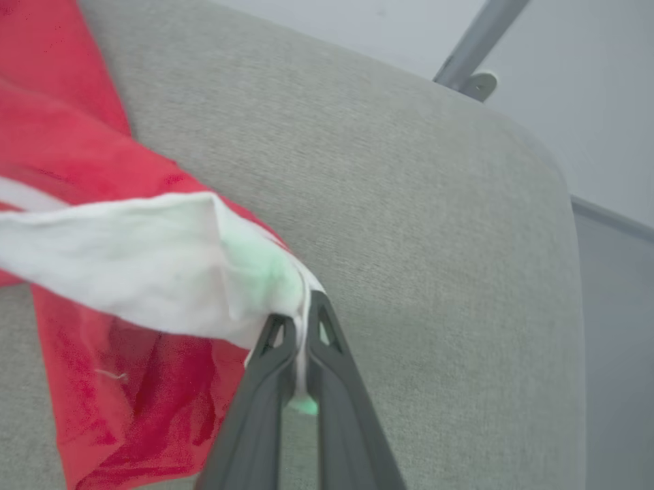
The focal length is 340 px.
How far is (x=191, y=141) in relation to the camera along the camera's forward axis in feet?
0.772

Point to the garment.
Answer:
[117,252]

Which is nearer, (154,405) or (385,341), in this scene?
(154,405)

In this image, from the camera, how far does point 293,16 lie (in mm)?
396

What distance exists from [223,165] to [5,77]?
0.142 m

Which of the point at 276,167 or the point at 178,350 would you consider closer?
the point at 178,350

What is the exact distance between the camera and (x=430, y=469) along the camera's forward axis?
0.206 metres

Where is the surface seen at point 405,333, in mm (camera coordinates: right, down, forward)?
(52, 60, 232)

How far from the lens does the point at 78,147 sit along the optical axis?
0.173m

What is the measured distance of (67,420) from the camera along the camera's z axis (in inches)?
5.61

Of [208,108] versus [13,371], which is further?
[208,108]

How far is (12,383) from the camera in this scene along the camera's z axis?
0.162 meters

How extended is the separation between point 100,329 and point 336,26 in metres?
0.420

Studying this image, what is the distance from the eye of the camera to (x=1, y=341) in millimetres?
165

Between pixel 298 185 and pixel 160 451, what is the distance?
0.183 meters

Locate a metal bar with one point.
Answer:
(471, 47)

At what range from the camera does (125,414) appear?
0.151 metres

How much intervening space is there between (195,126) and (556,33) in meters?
0.488

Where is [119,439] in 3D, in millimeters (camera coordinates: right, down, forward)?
(-98, 92, 146)
